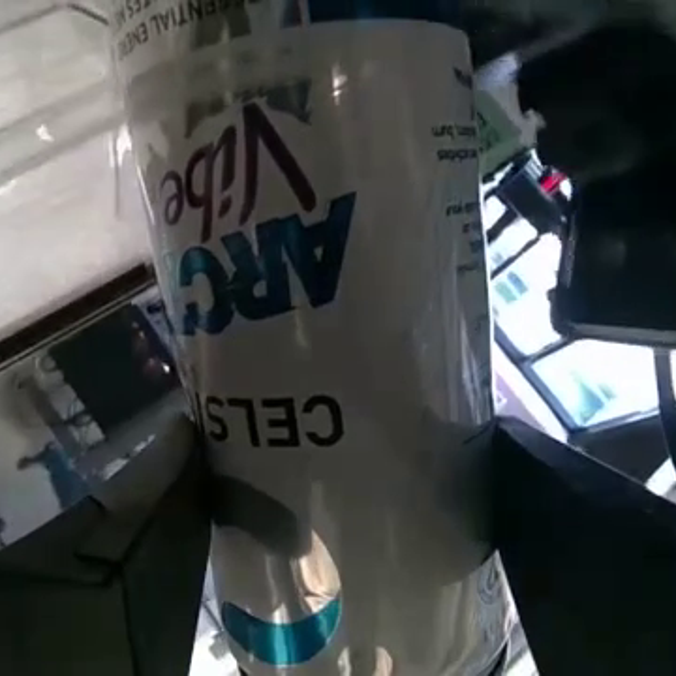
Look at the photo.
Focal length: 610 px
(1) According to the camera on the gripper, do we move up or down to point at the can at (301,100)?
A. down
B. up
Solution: B
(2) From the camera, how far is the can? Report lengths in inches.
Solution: 3 inches
